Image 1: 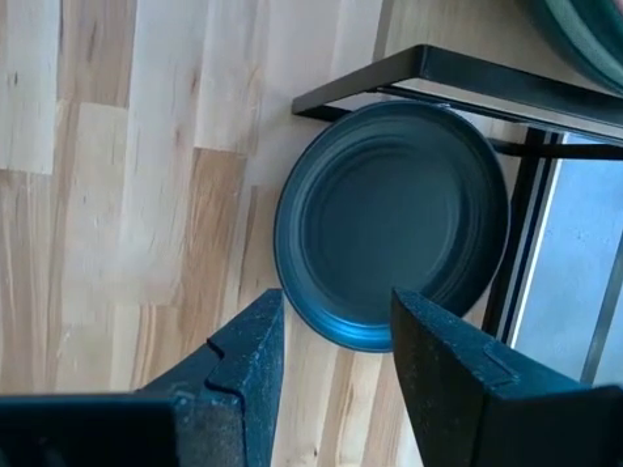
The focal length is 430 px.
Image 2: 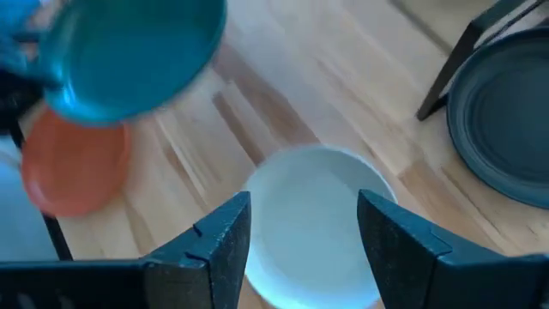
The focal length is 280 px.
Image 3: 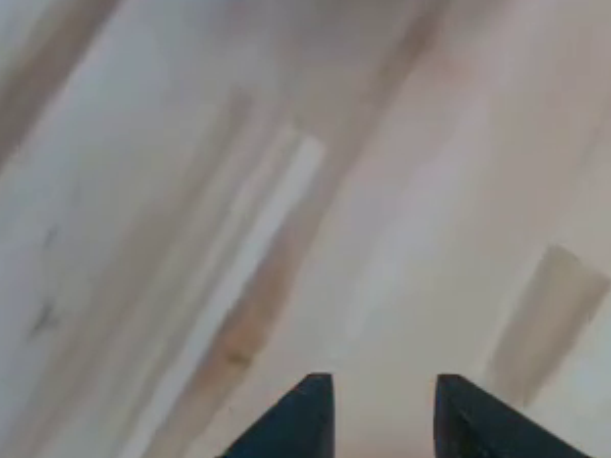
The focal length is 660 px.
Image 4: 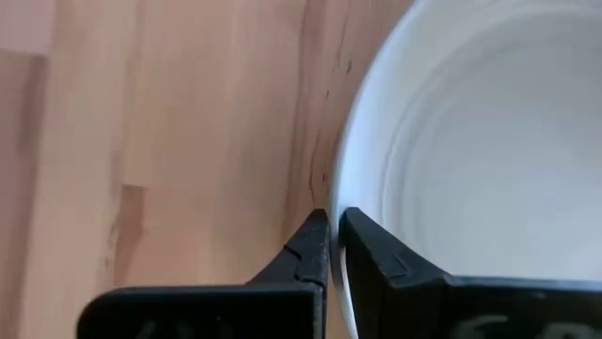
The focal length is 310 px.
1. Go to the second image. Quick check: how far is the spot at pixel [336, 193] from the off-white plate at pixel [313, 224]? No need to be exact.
5 cm.
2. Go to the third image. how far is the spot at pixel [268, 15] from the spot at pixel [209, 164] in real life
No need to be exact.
6 cm.
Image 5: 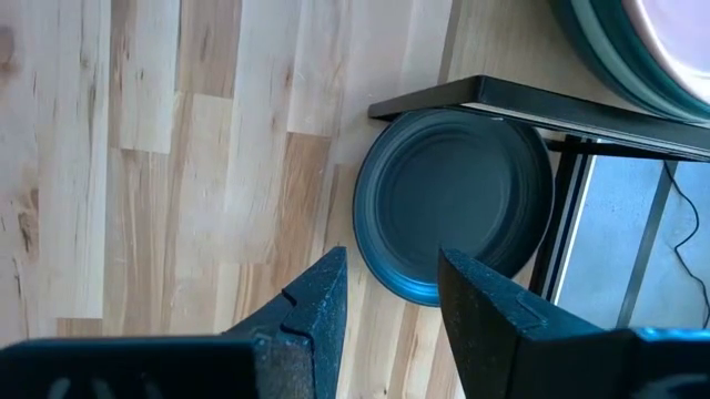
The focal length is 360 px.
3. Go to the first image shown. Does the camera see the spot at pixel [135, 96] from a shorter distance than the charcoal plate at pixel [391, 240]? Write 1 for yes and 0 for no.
1
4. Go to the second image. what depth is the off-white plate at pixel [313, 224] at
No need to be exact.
35 cm.
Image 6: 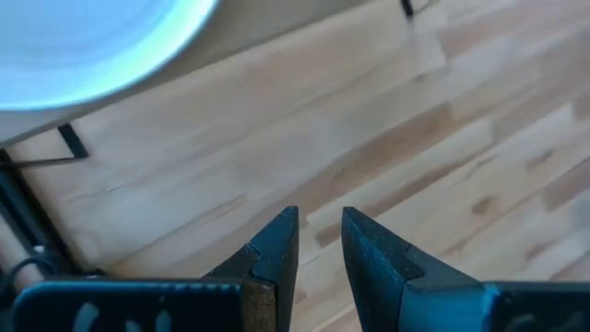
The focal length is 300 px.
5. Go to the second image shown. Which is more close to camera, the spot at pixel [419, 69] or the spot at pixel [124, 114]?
The spot at pixel [124, 114].
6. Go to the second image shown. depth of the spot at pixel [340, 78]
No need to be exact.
37 cm.
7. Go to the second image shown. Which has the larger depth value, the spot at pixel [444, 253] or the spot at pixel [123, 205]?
The spot at pixel [123, 205].
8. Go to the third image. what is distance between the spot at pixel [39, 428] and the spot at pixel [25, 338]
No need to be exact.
3 cm.
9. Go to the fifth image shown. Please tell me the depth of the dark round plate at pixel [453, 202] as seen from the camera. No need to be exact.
35 cm.
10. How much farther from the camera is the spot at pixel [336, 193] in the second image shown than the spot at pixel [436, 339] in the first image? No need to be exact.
27 cm.
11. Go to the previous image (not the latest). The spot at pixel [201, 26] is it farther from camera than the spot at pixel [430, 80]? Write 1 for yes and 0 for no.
0
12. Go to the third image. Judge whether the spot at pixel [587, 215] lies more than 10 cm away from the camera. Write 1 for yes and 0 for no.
1
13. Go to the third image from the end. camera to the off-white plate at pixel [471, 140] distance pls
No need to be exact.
14 cm.
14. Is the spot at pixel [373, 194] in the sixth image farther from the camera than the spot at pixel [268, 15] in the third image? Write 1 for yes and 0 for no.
1
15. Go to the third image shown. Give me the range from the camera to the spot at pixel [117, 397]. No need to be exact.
22 cm.
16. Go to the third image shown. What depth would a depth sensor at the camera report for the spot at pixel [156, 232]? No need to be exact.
23 cm.
